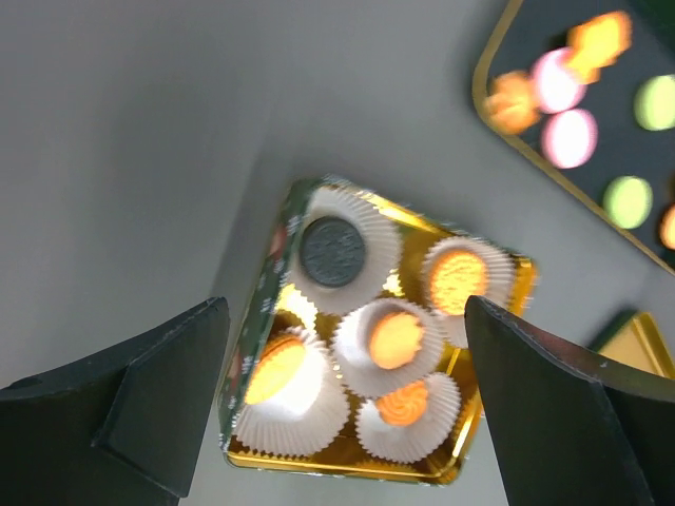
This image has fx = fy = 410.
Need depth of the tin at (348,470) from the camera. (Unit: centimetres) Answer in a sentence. The distance between the lens and the tin at (348,470) is 26.4 centimetres.
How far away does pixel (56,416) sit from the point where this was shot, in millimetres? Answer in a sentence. Pixel (56,416) sits 63 millimetres from the camera.
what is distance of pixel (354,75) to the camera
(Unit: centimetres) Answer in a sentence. From the lens, pixel (354,75) is about 26.3 centimetres away.
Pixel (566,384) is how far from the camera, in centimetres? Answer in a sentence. Looking through the camera, pixel (566,384) is about 7.9 centimetres away.
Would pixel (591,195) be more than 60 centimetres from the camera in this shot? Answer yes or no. No.
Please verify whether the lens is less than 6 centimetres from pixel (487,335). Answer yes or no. No.
